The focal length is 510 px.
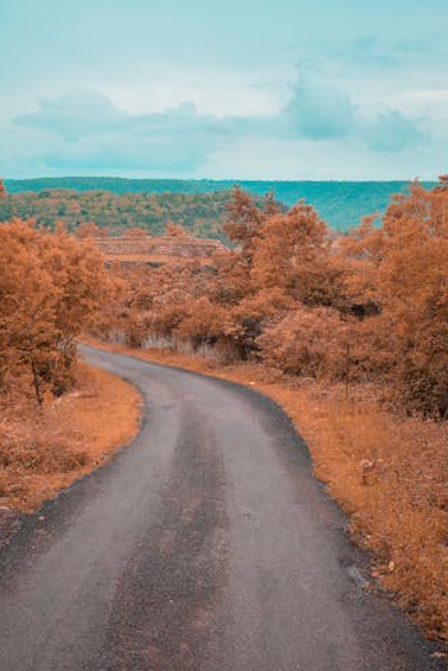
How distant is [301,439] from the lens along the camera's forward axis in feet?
55.2

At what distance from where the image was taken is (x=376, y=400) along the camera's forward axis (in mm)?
19268

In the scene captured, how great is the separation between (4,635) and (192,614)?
8.32ft

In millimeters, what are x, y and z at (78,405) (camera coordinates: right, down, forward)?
(-6545, 3182, 22084)

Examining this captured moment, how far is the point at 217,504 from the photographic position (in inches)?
438

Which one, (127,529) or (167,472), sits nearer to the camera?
(127,529)

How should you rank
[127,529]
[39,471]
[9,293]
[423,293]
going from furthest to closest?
[9,293]
[423,293]
[39,471]
[127,529]

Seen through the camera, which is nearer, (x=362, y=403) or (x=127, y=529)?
(x=127, y=529)

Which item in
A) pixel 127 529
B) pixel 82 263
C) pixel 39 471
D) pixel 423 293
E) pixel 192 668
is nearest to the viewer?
pixel 192 668

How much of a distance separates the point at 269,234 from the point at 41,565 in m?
29.9

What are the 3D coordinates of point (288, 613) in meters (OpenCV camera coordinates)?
(0.92, 3.99, 7.03)

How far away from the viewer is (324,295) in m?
33.5

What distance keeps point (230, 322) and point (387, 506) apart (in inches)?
1010

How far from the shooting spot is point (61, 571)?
7.90 m

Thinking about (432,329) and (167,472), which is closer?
(167,472)

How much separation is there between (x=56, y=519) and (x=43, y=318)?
13877 millimetres

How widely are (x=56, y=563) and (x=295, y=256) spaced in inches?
1149

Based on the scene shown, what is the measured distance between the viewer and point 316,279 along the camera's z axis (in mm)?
33704

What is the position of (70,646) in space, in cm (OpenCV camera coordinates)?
(-196, 398, 602)

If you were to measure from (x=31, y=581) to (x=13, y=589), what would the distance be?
0.33 m

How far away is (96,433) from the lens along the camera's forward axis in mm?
17282

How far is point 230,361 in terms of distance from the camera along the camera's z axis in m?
35.9

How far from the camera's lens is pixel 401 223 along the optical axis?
74.6ft
